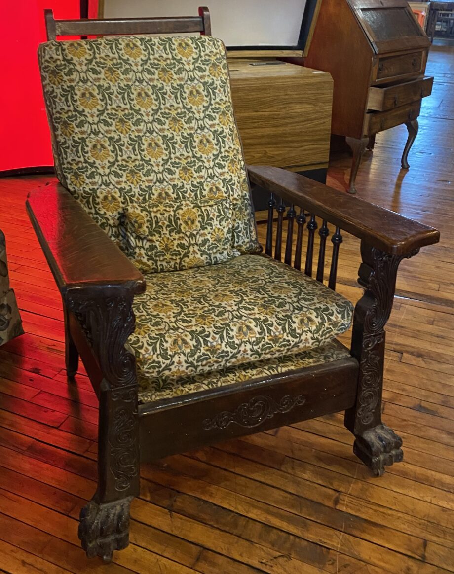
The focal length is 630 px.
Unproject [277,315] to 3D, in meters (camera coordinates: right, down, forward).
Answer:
(0.11, 0.06, 1.38)

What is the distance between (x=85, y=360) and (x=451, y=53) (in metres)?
9.32

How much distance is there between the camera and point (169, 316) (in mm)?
1340

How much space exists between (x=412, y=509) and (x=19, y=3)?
10.1ft

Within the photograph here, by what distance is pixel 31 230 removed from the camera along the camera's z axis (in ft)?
9.80

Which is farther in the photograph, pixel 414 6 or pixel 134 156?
pixel 414 6

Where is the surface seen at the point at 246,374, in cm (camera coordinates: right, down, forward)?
(4, 19, 139)

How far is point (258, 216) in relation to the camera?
10.4ft

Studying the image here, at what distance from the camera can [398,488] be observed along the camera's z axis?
1.55 m

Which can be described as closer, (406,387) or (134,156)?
(134,156)

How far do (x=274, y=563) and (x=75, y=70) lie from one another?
1.24 meters

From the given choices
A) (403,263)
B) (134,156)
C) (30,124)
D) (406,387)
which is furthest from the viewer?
(30,124)

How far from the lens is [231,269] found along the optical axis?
163 cm

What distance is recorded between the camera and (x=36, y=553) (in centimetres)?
135

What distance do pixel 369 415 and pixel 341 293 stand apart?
3.21 ft

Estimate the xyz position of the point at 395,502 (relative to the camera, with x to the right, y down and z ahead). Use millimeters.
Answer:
(403, 516, 1503)

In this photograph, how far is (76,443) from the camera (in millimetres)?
1678

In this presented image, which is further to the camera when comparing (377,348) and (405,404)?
(405,404)

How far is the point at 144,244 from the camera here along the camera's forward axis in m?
1.63

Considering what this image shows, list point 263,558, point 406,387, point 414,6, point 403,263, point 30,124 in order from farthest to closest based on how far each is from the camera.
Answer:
1. point 414,6
2. point 30,124
3. point 403,263
4. point 406,387
5. point 263,558

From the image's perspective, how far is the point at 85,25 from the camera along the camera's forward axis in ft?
5.55

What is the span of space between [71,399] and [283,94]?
5.99 ft

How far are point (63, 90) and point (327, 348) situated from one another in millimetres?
903
